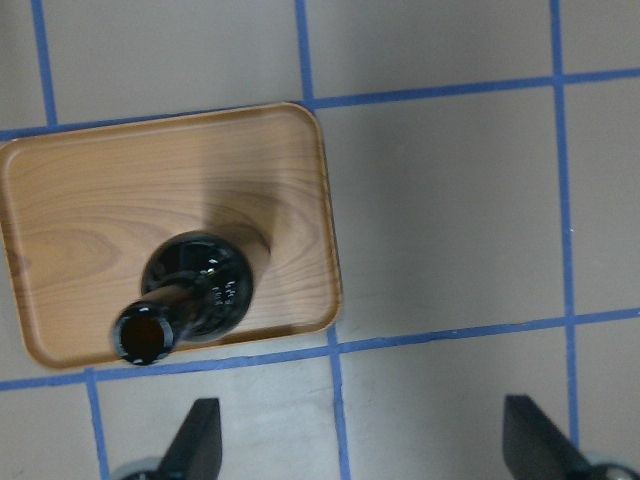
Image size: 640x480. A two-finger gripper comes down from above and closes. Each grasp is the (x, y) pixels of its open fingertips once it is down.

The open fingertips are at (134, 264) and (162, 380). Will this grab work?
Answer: Yes

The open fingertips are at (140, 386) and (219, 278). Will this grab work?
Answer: Yes

